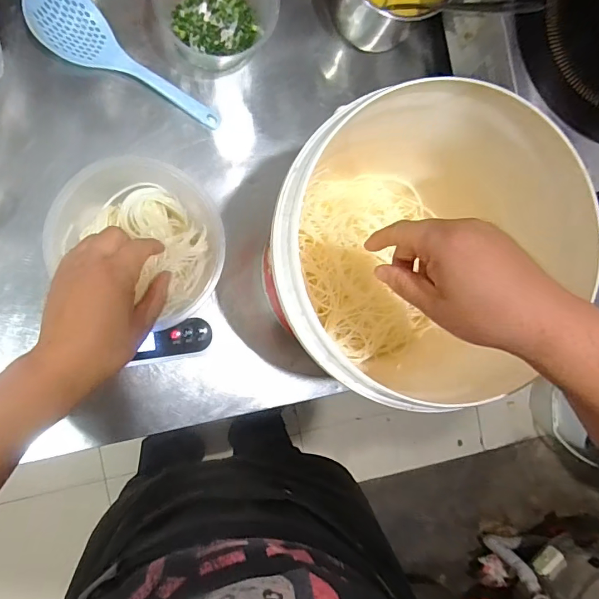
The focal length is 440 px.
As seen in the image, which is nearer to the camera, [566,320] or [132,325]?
[566,320]

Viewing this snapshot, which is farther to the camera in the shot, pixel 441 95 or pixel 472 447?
pixel 472 447

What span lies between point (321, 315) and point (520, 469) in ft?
4.447

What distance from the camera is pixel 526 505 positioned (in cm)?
155.0

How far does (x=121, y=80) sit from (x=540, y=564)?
162.8 cm

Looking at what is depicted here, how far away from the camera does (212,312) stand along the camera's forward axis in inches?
21.73

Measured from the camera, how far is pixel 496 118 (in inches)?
15.96

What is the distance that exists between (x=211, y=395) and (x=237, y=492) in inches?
4.93

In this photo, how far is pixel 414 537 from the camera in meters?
1.431

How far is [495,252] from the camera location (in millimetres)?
299

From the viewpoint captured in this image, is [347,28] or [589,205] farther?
[347,28]

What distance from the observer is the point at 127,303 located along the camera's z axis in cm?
32.9

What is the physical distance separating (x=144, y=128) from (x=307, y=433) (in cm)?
107.4

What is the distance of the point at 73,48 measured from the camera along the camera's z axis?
1.672 feet

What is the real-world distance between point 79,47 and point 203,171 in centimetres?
20.5

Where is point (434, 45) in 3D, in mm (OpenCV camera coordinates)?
(178, -342, 628)

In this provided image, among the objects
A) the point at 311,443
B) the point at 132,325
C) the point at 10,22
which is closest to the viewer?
the point at 132,325

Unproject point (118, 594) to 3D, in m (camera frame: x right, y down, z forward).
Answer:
(-0.129, 0.208, 0.296)

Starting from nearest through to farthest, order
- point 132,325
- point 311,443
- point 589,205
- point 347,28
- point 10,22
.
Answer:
point 132,325 → point 589,205 → point 10,22 → point 347,28 → point 311,443

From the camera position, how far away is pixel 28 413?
0.946ft

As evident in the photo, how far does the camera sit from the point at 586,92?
1.802 ft

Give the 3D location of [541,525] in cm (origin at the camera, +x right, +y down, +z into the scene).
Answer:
(78.8, 74.8, 154.9)

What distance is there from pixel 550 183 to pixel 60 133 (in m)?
0.534
